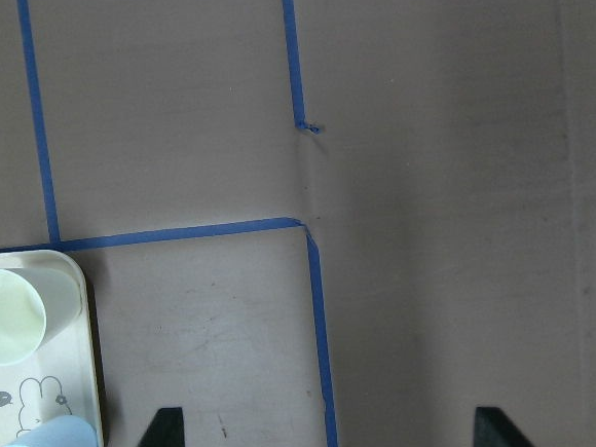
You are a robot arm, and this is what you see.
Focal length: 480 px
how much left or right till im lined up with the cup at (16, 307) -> Left: 28.3 centimeters
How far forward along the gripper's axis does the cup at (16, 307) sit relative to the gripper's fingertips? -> 29.1 centimeters
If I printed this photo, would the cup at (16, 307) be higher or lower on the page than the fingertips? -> Higher
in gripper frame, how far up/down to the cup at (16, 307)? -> Down: 3.6 centimeters
